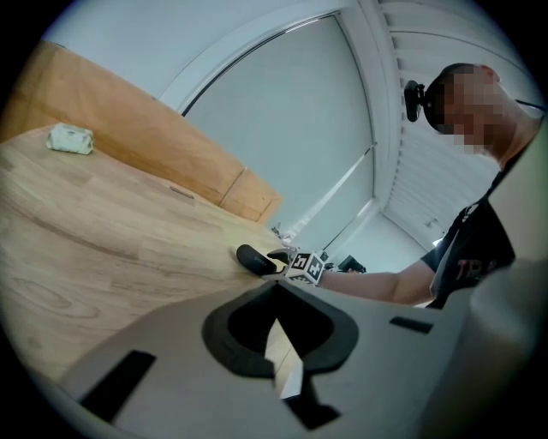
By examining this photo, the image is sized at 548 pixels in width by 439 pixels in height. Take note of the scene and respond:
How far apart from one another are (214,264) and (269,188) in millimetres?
622

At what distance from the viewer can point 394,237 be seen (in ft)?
9.143

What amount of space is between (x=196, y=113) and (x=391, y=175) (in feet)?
10.459

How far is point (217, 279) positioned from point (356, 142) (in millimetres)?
1976

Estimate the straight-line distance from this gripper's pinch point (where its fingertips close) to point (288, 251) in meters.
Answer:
0.324

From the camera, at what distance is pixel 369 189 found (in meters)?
2.469

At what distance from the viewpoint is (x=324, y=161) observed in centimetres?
128.7

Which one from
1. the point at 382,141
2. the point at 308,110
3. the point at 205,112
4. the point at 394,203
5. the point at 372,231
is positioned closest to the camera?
the point at 205,112

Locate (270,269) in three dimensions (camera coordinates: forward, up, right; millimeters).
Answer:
(433, -182, -15)

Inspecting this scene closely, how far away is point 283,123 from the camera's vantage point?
2.670 ft

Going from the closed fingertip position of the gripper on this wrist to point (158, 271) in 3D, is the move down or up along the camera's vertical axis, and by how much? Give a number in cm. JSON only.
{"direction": "down", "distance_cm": 5.6}

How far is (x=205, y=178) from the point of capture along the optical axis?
58.2 cm

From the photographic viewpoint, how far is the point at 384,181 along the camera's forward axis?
2173 millimetres

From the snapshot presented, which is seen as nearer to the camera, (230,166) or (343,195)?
(230,166)

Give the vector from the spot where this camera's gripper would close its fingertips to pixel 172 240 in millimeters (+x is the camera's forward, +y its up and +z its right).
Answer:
(177, -7, -276)

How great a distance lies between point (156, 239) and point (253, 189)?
0.600 meters

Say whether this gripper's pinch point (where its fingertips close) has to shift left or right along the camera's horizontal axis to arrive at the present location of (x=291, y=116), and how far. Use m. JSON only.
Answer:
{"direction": "right", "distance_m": 0.117}

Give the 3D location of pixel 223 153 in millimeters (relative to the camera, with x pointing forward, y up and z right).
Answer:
(559, 305, -246)

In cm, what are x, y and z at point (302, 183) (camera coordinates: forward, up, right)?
(131.8, 36.3, 29.6)

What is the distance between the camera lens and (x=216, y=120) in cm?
58.9

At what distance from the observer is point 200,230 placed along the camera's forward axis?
0.412 metres

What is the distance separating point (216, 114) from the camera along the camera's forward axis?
0.567 metres

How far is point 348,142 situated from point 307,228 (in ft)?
4.220

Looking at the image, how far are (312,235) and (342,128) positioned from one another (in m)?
1.634

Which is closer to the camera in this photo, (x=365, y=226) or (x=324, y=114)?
(x=324, y=114)

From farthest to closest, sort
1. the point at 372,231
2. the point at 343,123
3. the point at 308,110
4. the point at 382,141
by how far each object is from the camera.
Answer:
the point at 372,231
the point at 382,141
the point at 343,123
the point at 308,110

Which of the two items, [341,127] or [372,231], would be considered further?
[372,231]
